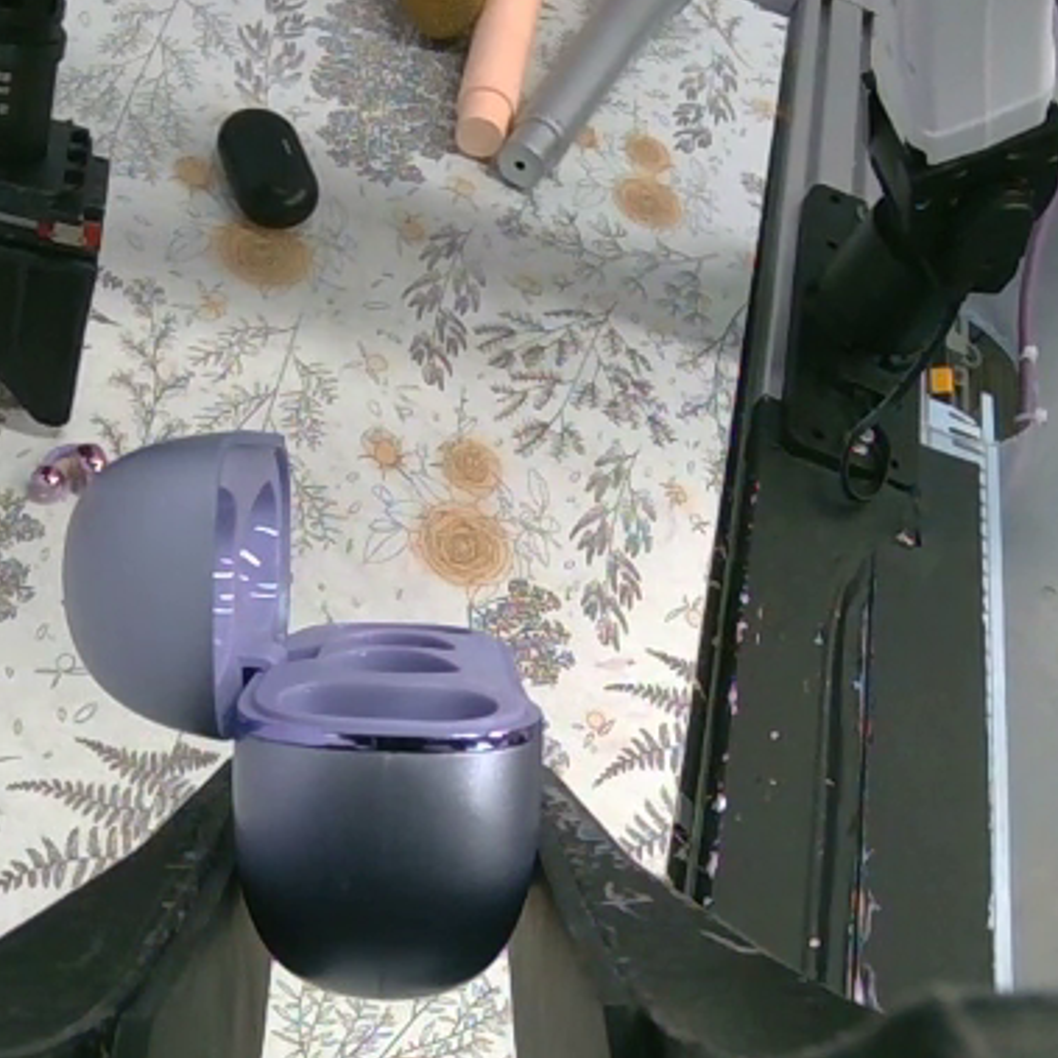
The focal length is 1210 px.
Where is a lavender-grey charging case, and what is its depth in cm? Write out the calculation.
Location: (381, 721)
Opposite edges: (159, 446), (491, 959)
Size in the image = √((491 − 159)² + (959 − 446)²) = 611 px
Actual size ≈ 5.3 cm
Depth = focal length × actual size ÷ size in the image = 1210 × 5.3 ÷ 611 = 10.5 cm
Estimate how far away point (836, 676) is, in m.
0.513
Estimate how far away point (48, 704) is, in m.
0.421
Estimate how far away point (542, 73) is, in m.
0.666
